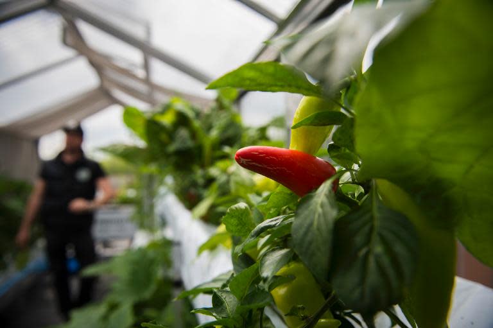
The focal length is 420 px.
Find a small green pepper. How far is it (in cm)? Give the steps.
Position in the image: (310, 133)
Edges: (304, 152), (317, 97)
Apparent span = √((317 - 304)² + (152 - 97)²) = 57 px
Real span ≈ 5.0 cm
Depth = focal length · real span / apparent span = 420 · 5.0 / 57 = 36.8 cm
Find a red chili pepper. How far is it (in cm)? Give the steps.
Position in the image: (287, 167)
Edges: (237, 153), (336, 183)
Apparent span = √((336 - 237)² + (183 - 153)²) = 103 px
Real span ≈ 8.5 cm
Depth = focal length · real span / apparent span = 420 · 8.5 / 103 = 34.7 cm
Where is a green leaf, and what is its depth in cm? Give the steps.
Position in the image: (373, 256)
Edges: (366, 312), (375, 188)
Apparent span = √((375 - 366)² + (312 - 188)²) = 124 px
Real span ≈ 8.5 cm
Depth = focal length · real span / apparent span = 420 · 8.5 / 124 = 28.8 cm
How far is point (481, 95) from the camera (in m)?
0.269
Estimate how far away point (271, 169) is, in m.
0.349
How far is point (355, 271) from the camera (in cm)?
28.7
